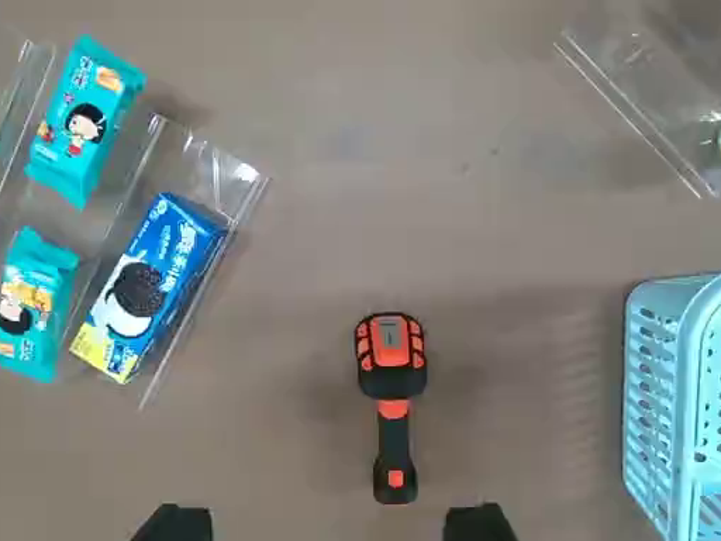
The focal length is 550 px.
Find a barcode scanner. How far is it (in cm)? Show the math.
Position in the image: (390, 396)
Endpoints: (387, 313), (402, 503)
Span in pixels = sqrt((402 - 387)^2 + (503 - 313)^2) = 191 px
Real span: about 20.2 cm
Distance = focal length * real span / span in pixels = 550 * 20.2 / 191 = 58.2 cm
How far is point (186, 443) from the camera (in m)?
0.64
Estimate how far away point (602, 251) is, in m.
0.58
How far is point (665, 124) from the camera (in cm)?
55.3
